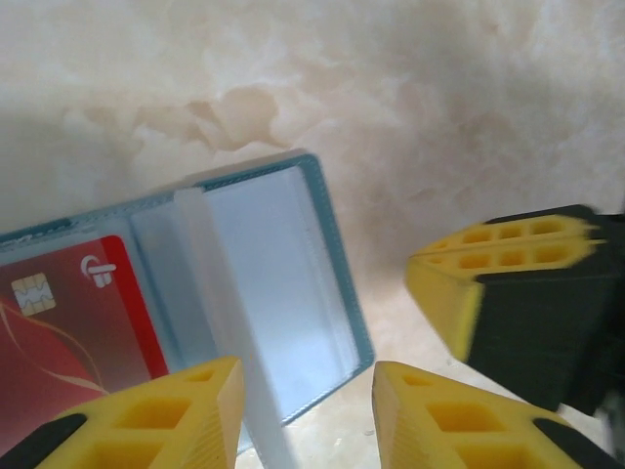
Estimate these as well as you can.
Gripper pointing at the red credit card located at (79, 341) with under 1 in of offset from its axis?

no

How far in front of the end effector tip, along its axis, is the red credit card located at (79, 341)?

20 mm

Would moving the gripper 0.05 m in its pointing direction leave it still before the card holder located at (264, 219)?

yes

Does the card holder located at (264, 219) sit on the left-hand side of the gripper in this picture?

yes

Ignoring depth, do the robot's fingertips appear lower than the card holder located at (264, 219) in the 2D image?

yes

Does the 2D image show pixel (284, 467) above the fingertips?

no

